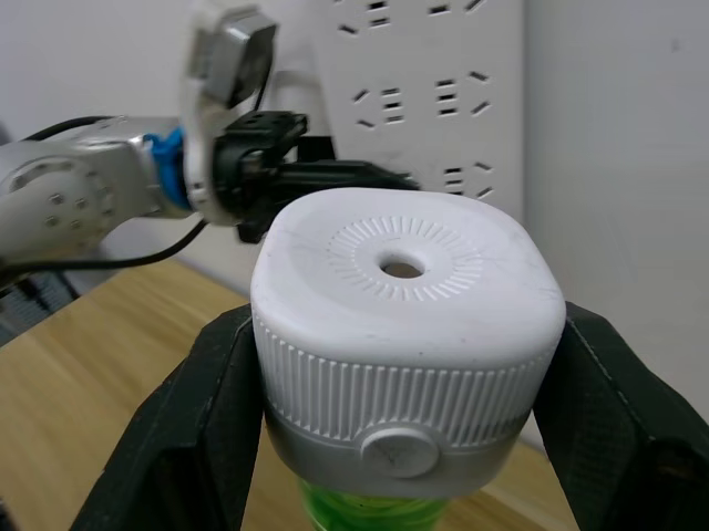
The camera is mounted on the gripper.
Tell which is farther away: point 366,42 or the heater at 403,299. Point 366,42
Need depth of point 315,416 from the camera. Approx. 7.2 centimetres
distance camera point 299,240 Approx. 8.5 centimetres
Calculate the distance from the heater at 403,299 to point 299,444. Approx. 3.3 centimetres
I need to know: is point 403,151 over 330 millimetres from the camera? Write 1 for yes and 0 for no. 0
